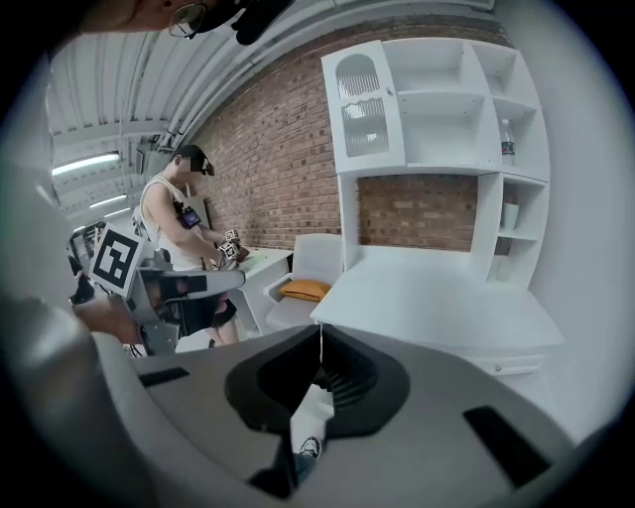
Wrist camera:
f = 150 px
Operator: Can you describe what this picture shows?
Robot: A fisheye view from a gripper shows a room with a white desk and shelving unit, a chair with an orange cushion, and a person in a sleeveless top standing at another white surface.
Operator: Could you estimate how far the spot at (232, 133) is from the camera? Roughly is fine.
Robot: 121 cm
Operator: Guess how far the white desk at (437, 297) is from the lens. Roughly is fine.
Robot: 50 cm
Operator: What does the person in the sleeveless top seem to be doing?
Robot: Handling marker-tagged devices at a white surface
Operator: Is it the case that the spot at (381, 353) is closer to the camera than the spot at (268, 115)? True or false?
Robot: true
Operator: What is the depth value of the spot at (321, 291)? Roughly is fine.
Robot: 100 cm
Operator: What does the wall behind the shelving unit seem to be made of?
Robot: It seems to be made of reddish-brown bricks.
